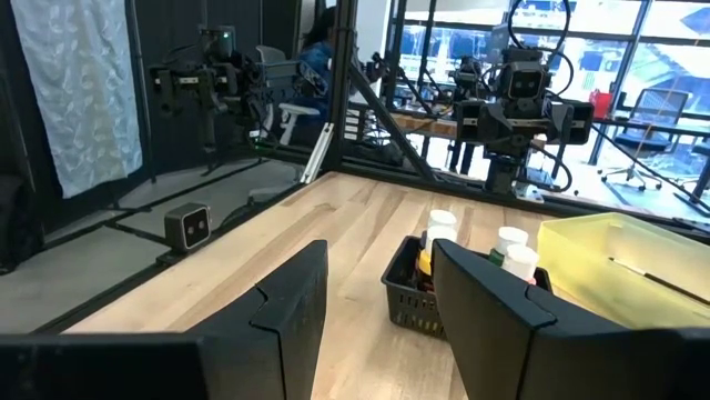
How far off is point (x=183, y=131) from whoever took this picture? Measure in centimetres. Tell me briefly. The distance between the lens and point (x=183, y=131) is 317.4 cm.
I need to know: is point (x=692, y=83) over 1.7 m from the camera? yes
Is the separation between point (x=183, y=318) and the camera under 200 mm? no
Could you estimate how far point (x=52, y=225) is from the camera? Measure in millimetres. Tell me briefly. Point (x=52, y=225) lies at roughly 2054 mm from the camera.
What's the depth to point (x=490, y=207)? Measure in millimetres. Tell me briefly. Along the camera's viewing axis, point (x=490, y=207) is 709 mm out.
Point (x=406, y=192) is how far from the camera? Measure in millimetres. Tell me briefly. Seen from the camera, point (x=406, y=192) lies at a depth of 737 mm.
